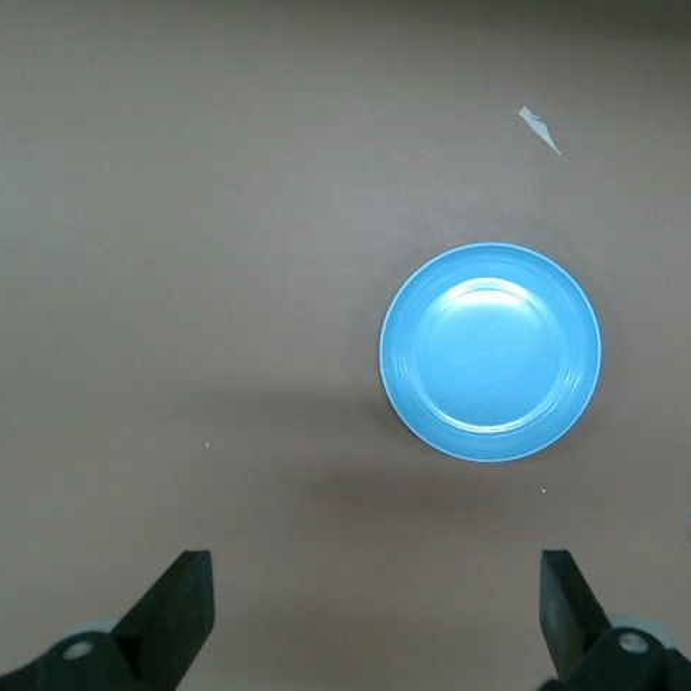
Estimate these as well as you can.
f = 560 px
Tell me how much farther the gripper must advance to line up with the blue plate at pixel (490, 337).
0.358m from the fingertips.
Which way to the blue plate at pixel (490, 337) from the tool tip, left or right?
Confirmed: right.
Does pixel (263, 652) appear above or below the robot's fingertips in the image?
In the image, pixel (263, 652) is below the robot's fingertips.
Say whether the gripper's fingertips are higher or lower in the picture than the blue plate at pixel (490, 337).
In the picture, the gripper's fingertips appear lower than the blue plate at pixel (490, 337).
